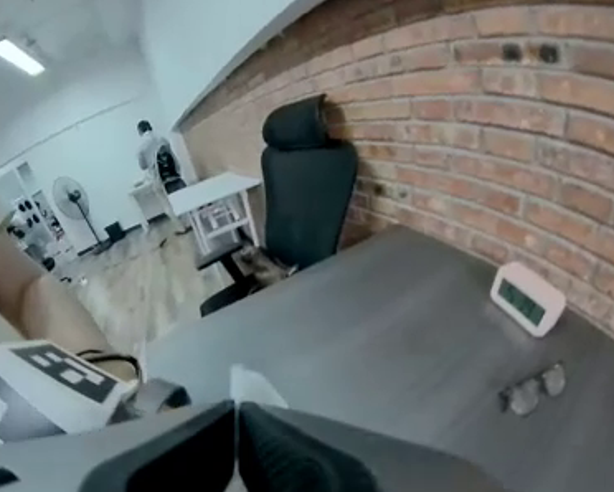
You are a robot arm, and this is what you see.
camera depth of the surface at (x=324, y=88):
0.8 metres
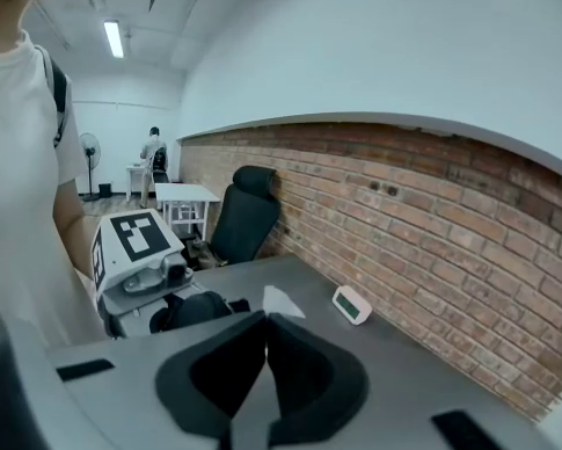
camera depth of the surface at (x=309, y=173):
0.8 metres
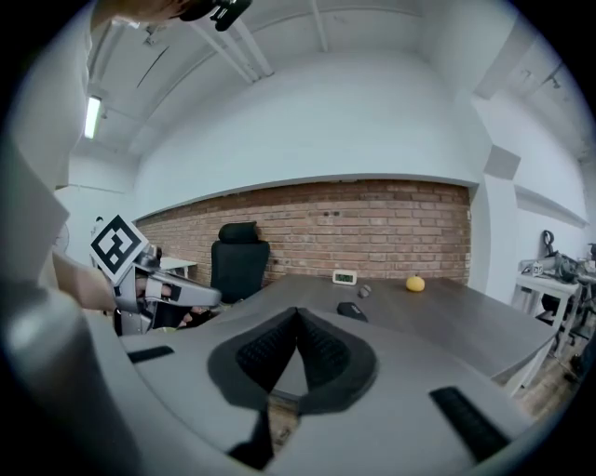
camera depth of the surface at (x=422, y=299):
0.5 metres
